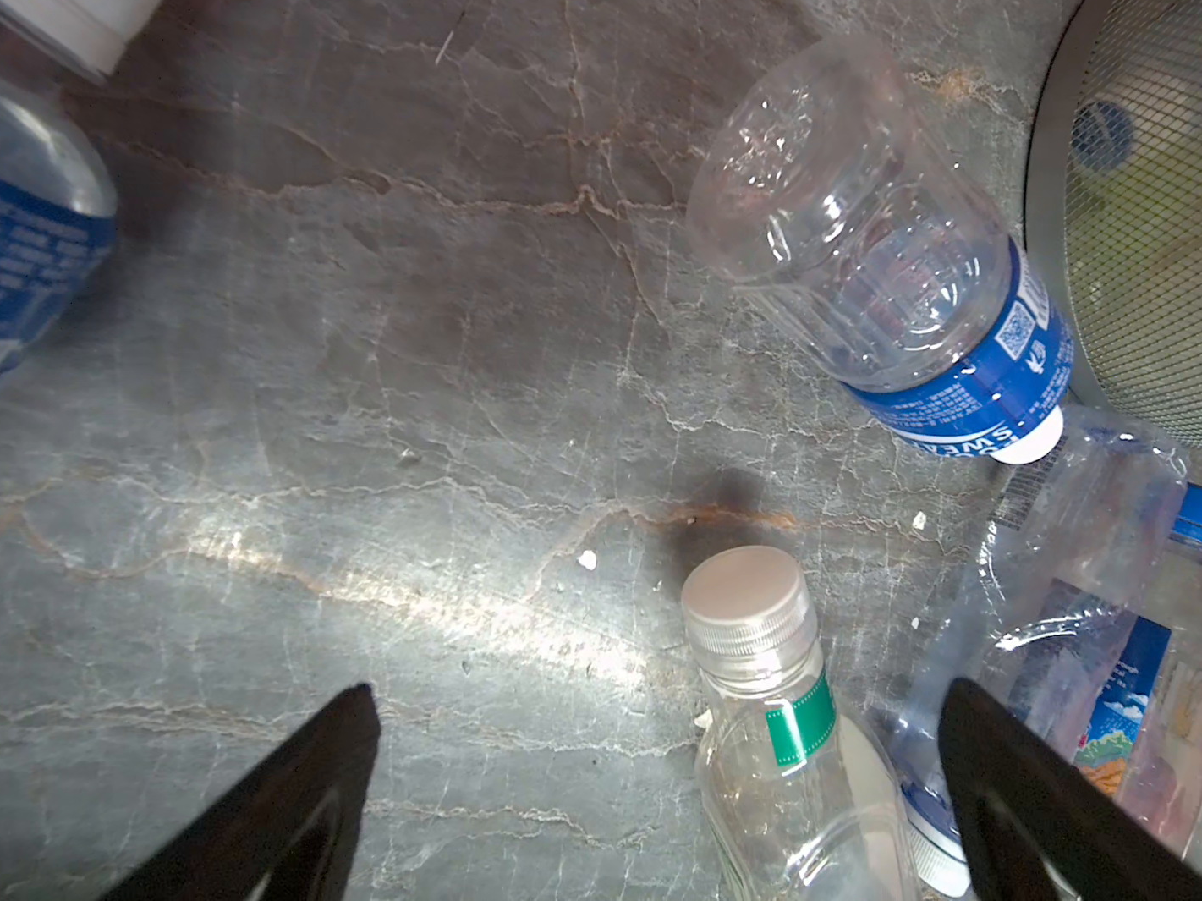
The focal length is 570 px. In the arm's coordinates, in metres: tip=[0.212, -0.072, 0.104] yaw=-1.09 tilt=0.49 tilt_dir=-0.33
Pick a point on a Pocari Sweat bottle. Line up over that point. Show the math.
Pocari Sweat bottle: pixel (842, 222)
Where the gripper would land: (551, 517)
Offset right in the image ≈ 0.053 m
Offset up in the image ≈ 0.080 m
Image right, in the arm's axes = (cos(yaw), sin(yaw)) = (cos(-1.09), sin(-1.09)) = (0.462, -0.887)
Image up, in the arm's axes = (-sin(yaw), cos(yaw)) = (0.887, 0.462)
Move = offset right * image right + offset up * image up = 0.053 * (0.462, -0.887) + 0.080 * (0.887, 0.462) = (0.095, -0.010) m
Goal = tip + move = (0.212, -0.072) + (0.095, -0.010) = (0.307, -0.082) m
Length of the move = sqrt(0.095^2 + (-0.010)^2) = 0.096 m
Already lined up (within 0.02 m)? 0.096 >= 0.02, so no
